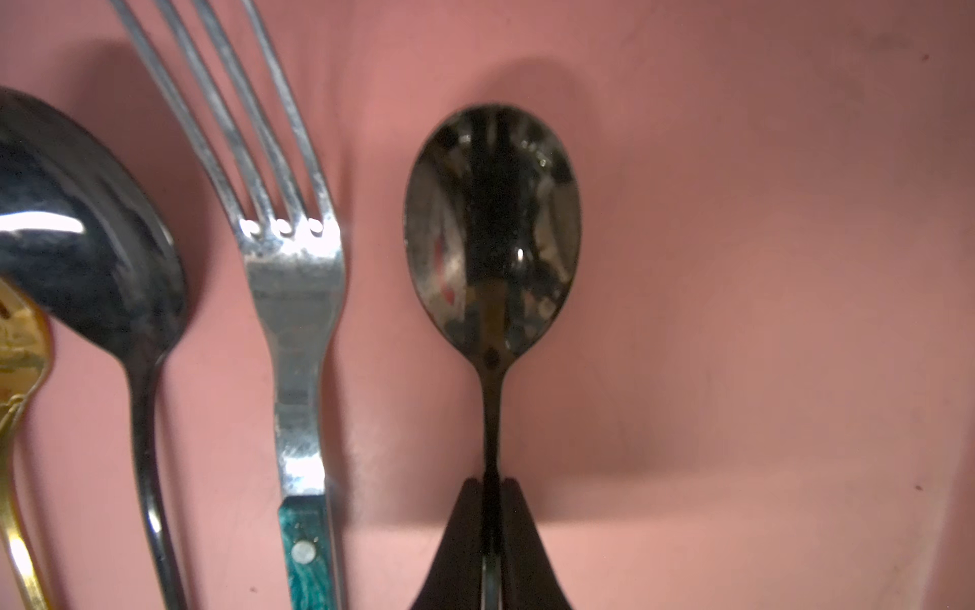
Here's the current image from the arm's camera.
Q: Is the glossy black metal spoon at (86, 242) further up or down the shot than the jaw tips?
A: Up.
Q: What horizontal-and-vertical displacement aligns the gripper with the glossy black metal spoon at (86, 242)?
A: 8.0 centimeters left / 6.7 centimeters up.
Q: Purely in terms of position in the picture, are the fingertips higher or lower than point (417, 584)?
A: Higher.
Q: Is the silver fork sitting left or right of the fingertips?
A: Left.
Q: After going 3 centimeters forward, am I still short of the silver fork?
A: No.
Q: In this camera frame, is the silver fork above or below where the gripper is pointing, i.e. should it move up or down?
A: Up.
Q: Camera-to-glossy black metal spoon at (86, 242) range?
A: 6.8 centimeters.
